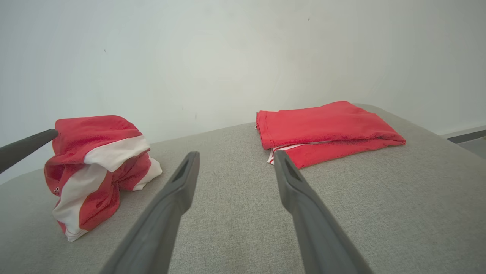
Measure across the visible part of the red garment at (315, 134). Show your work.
Real size: about 20.6 cm
Endpoints: (261, 141), (389, 126)
Size in the image = sqrt((389 - 261)^2 + (141 - 126)^2) = 129 px
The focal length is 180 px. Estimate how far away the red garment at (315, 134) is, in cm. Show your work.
Distance from the camera = focal length * real size / size in the image = 180 * 20.6 / 129 = 28.7 cm
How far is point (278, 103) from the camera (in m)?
0.60
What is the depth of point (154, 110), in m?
0.59
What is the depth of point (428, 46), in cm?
53.1
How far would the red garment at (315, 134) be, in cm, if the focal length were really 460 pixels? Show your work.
Distance from the camera = focal length * real size / size in the image = 460 * 20.6 / 129 = 73.5 cm
